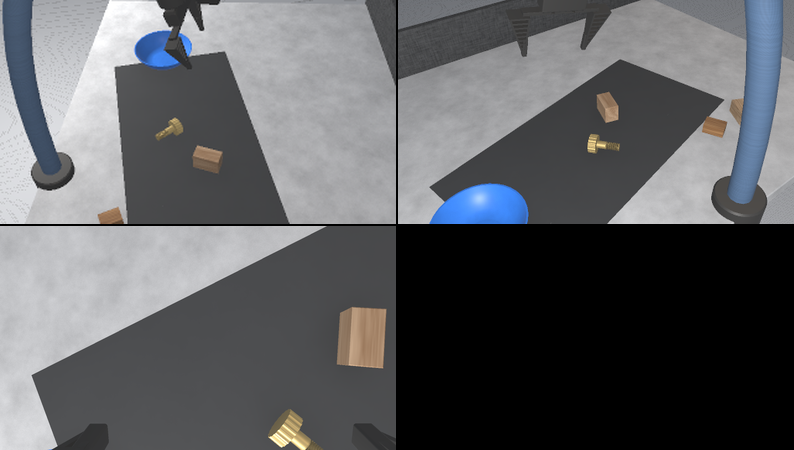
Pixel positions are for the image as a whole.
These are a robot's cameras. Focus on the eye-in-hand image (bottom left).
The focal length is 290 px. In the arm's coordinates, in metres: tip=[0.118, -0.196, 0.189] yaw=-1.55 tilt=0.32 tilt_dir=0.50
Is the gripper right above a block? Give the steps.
Block: at (362, 337)
Spot straight below the gripper: (241, 384)
Offset right in the picture ≈ 0.119 m
Offset up in the picture ≈ 0.051 m
Picture right, in the arm's axes = (cos(yaw), sin(yaw)) = (cos(-1.55), sin(-1.55)) = (0.021, -1.000)
Picture up, in the arm's axes = (-sin(yaw), cos(yaw)) = (1.000, 0.021)
Move = offset right × picture right + offset up × picture up = 0.119 × (0.021, -1.000) + 0.051 × (1.000, 0.021) = (0.053, -0.118) m
New position = tip + move = (0.118, -0.196) + (0.053, -0.118) = (0.171, -0.314) m
Distance to move = √(0.053² + (-0.118)²) = 0.129 m
Lined up (within 0.02 m)? 0.129 ≥ 0.02, so no
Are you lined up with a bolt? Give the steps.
Bolt: at (291, 432)
Spot straight below the gripper: (241, 384)
Offset right in the picture ≈ 0.050 m
Offset up in the picture ≈ -0.044 m
Picture right, in the arm's axes = (cos(yaw), sin(yaw)) = (cos(-1.55), sin(-1.55)) = (0.021, -1.000)
Picture up, in the arm's axes = (-sin(yaw), cos(yaw)) = (1.000, 0.021)
Move = offset right × picture right + offset up × picture up = 0.050 × (0.021, -1.000) + (-0.044) × (1.000, 0.021) = (-0.043, -0.051) m
New position = tip + move = (0.118, -0.196) + (-0.043, -0.051) = (0.075, -0.247) m
Distance to move = √((-0.043)² + (-0.051)²) = 0.067 m
Lined up (within 0.02 m)? 0.067 ≥ 0.02, so no
